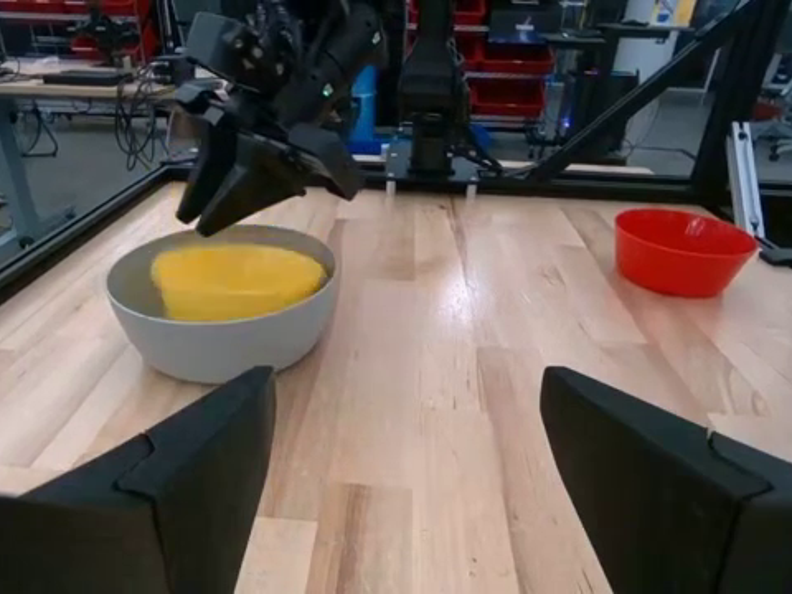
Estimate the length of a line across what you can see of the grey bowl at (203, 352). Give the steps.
Real size ≈ 13.9 cm
Edge pixels: (117, 315), (337, 293)
Size in pixels = sqrt((337 - 117)^2 + (315 - 293)^2) = 221 px
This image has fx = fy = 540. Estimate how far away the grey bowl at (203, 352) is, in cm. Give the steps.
Depth = focal length * real size / size in pixels = 540 * 13.9 / 221 = 34.0 cm
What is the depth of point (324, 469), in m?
0.29
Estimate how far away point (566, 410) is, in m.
0.10
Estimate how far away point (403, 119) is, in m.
0.71
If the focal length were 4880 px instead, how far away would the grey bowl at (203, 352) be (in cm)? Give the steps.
Depth = focal length * real size / size in pixels = 4880 * 13.9 / 221 = 306.9 cm
